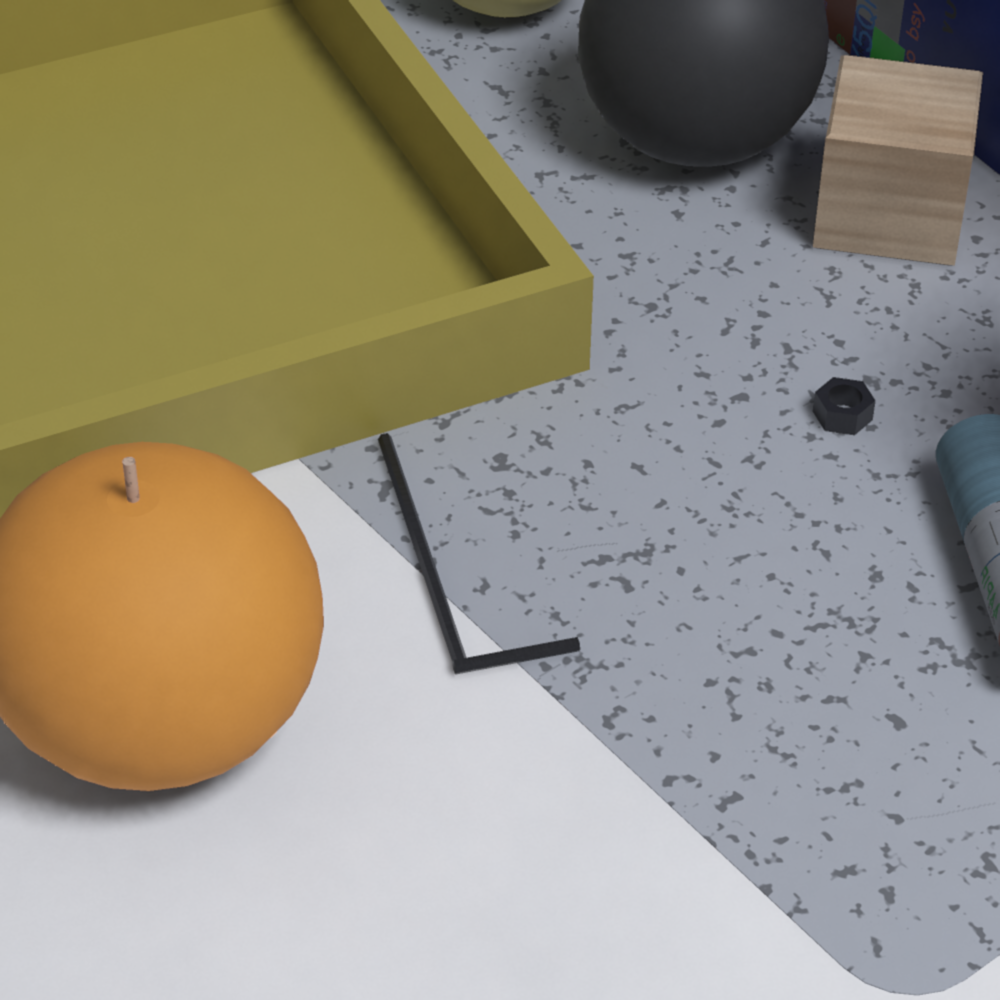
I need to know if the cube at pixel (897, 160) is closer than 100 centimetres to the camera.
Yes.
Depth-wise, which is further back, the hex key at pixel (439, 593) or pixel (126, 684)?
The hex key at pixel (439, 593).
Need the closer of pixel (274, 900) and the nut at pixel (843, 396) to the camera.
Pixel (274, 900).
Give me the depth of pixel (991, 586).
Roughly 57.7 centimetres.
Pixel (322, 260): less than 110 centimetres from camera?
Yes.
What's the distance to pixel (745, 422) from the camera position?
Roughly 63.6 centimetres.
